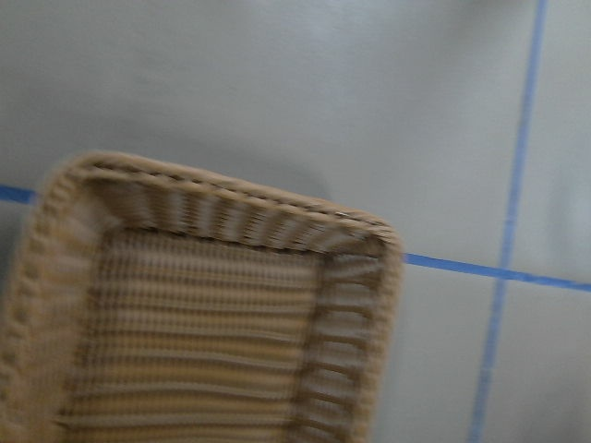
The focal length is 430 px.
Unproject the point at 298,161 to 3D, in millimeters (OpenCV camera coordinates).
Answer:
(2, -53, 358)

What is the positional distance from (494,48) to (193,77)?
31.1 centimetres

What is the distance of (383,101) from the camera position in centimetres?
38.9

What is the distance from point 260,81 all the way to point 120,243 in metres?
0.164

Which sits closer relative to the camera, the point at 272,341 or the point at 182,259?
the point at 182,259

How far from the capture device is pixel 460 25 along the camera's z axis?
421mm

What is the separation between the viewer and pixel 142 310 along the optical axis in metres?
0.302

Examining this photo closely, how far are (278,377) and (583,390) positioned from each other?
1.309 ft

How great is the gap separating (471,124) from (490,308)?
19.0cm

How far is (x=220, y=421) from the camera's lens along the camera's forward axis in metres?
0.324

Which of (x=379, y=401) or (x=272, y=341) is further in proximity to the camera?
(x=379, y=401)

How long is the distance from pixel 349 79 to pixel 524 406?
1.298 feet

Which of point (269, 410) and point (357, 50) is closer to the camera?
point (269, 410)

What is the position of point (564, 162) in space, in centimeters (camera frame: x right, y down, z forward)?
(30.4, -6.9, 48.4)

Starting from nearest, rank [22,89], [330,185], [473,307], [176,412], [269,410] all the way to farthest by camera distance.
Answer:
1. [22,89]
2. [176,412]
3. [269,410]
4. [330,185]
5. [473,307]

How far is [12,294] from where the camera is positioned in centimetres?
22.6

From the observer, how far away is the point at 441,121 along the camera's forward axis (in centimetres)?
41.5

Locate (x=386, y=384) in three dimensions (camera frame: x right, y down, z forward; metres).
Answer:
(0.083, 0.148, 0.395)

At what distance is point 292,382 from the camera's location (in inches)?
13.71

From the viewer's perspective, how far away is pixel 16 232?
0.915 feet

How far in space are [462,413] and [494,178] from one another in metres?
0.241

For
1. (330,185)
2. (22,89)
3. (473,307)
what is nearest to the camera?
(22,89)

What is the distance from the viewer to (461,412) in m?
0.433
